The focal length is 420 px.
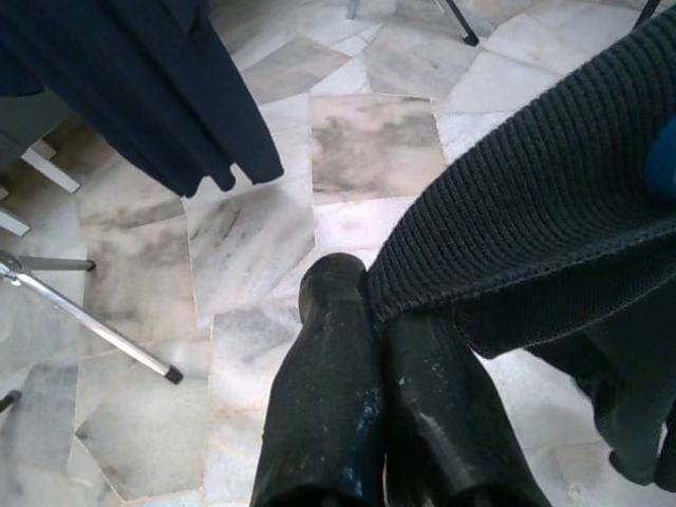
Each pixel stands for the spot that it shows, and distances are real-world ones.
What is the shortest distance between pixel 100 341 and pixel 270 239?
1.430 ft

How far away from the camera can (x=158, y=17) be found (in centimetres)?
51.9

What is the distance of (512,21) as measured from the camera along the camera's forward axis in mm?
1022

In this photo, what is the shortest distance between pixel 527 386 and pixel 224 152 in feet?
2.132

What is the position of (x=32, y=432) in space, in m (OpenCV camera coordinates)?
(-0.630, 0.362, 0.871)

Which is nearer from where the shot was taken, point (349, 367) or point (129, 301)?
point (349, 367)

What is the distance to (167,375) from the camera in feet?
2.652

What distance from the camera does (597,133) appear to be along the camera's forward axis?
63 millimetres

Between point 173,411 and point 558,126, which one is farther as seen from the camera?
point 173,411

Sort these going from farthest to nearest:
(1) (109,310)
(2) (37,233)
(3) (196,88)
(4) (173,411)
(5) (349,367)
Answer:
(2) (37,233) > (1) (109,310) > (4) (173,411) > (3) (196,88) > (5) (349,367)

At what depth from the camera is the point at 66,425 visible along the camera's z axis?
2.800ft

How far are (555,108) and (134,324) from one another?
993 millimetres

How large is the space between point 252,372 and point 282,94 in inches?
29.64

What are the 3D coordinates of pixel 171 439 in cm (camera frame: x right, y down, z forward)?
(-30.4, 33.6, 77.4)

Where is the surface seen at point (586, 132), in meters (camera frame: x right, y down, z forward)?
(0.038, -0.019, 0.064)

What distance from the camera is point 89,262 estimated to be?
3.313 feet

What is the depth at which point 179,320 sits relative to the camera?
0.888 metres

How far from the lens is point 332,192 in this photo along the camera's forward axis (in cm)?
93.4

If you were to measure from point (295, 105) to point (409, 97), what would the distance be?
0.305m

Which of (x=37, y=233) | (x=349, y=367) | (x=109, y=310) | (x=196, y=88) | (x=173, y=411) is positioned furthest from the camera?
(x=37, y=233)

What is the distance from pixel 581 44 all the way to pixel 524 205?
109.7 centimetres

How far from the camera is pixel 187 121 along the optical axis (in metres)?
0.685

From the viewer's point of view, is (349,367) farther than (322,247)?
No
